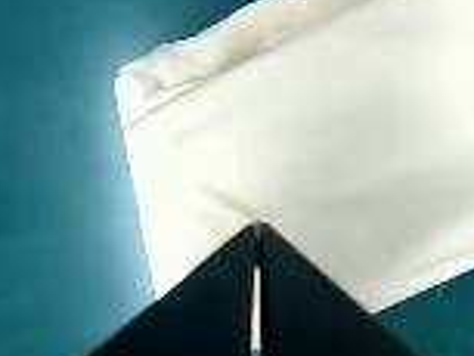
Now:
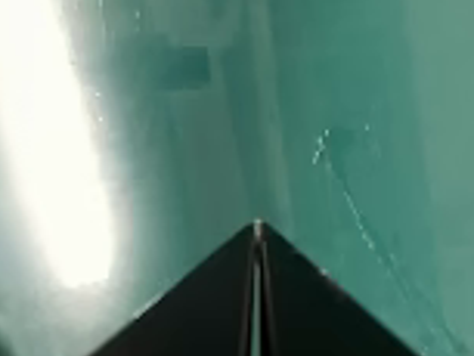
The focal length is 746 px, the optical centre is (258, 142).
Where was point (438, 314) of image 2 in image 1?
out of view
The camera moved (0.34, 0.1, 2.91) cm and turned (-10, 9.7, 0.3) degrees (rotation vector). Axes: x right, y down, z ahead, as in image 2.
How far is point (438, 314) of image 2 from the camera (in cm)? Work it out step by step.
Same point in image 1: out of view, so can't triangulate
Depth ≈ 42.4 cm
